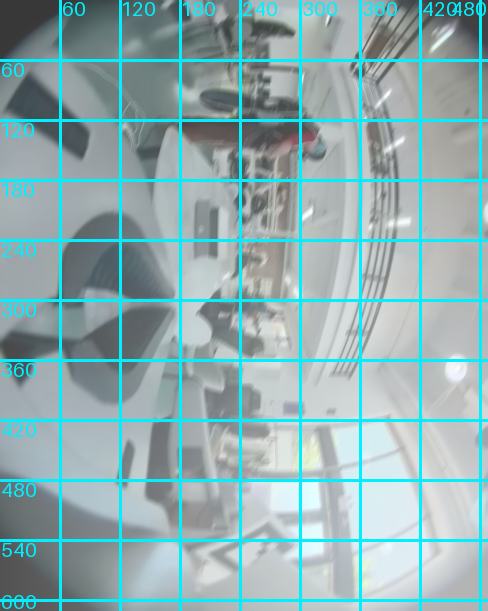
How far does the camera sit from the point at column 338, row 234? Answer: 2.35 m
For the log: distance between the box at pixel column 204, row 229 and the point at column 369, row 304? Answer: 3.63 m
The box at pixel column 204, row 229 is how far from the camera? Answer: 0.55 m
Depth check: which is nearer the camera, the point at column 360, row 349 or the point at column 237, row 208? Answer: the point at column 237, row 208
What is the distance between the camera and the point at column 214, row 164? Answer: 1.87 m
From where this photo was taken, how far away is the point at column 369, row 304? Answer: 2.71 m
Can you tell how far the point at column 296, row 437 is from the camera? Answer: 2.43 m
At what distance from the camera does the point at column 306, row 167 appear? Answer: 3.71 m
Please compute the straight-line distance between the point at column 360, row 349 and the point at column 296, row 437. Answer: 2.50 m
